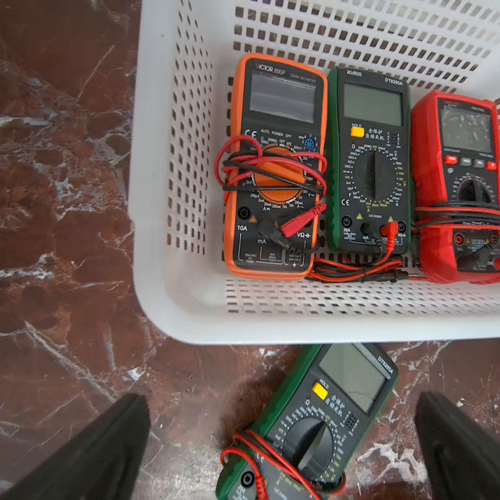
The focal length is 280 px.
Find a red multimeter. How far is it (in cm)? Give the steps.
Pixel: (462, 226)
Endpoints: (447, 94), (479, 283)
Apparent span = sqrt((479 - 447)^2 + (283 - 94)^2) = 192 px
Physical span: about 17.1 cm
Depth = focal length * physical span / apparent span = 280 * 17.1 / 192 = 24.9 cm
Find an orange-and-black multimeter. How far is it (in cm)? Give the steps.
Pixel: (279, 106)
Endpoints: (273, 279), (275, 57)
Apparent span = sqrt((275 - 273)^2 + (279 - 57)^2) = 222 px
Physical span: about 17.3 cm
Depth = focal length * physical span / apparent span = 280 * 17.3 / 222 = 21.8 cm
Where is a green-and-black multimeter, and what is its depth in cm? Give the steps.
Pixel: (368, 150)
Endpoints: (368, 71), (369, 252)
Apparent span = sqrt((369 - 368)^2 + (252 - 71)^2) = 181 px
Physical span: about 16.6 cm
Depth = focal length * physical span / apparent span = 280 * 16.6 / 181 = 25.7 cm
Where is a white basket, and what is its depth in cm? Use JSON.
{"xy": [487, 49], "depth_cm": 27.1}
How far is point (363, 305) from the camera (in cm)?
20.7
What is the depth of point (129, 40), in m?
0.258
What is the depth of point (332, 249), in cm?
25.8
